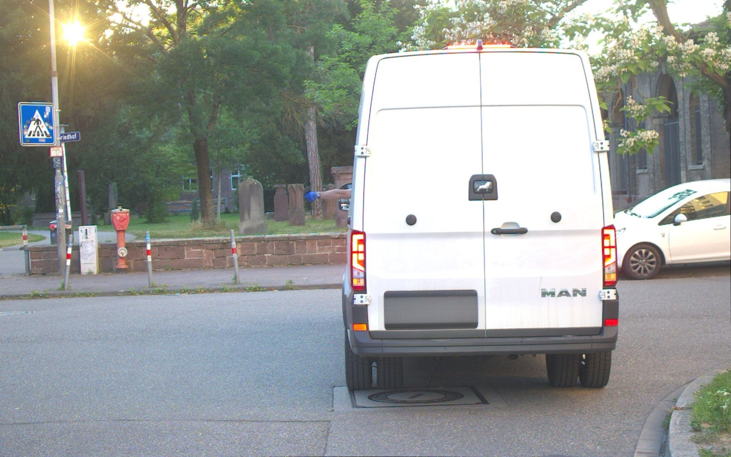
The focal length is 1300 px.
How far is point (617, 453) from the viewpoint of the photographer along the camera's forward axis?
26.2 ft

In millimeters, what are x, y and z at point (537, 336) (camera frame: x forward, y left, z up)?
(9028, -1209, -774)

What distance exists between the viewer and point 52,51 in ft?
140

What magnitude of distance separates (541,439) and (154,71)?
35.7 metres

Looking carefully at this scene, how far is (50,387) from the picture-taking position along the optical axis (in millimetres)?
10777

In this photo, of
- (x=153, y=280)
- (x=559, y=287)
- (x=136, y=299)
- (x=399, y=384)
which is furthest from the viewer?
(x=153, y=280)

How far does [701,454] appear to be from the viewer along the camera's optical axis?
732 cm

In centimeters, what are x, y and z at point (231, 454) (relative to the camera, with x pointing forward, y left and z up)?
(792, 80, -139)

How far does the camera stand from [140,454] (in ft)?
25.9

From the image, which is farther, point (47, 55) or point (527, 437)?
point (47, 55)

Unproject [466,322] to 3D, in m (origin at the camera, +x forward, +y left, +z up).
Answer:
(9.03, -0.71, -0.68)

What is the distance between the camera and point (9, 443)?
8367mm

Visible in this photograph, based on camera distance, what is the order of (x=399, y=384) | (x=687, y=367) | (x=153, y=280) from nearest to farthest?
(x=399, y=384), (x=687, y=367), (x=153, y=280)

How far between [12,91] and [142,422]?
6070 cm

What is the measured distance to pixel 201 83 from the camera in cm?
3998

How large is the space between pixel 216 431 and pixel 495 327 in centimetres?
204

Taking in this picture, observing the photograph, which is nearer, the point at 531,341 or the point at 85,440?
the point at 85,440

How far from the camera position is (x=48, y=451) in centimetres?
808

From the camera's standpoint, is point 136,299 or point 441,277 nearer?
point 441,277

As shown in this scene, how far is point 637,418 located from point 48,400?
4438 millimetres

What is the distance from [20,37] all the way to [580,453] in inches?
1386

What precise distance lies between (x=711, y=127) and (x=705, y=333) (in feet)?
95.8

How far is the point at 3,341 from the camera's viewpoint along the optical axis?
15.0 m
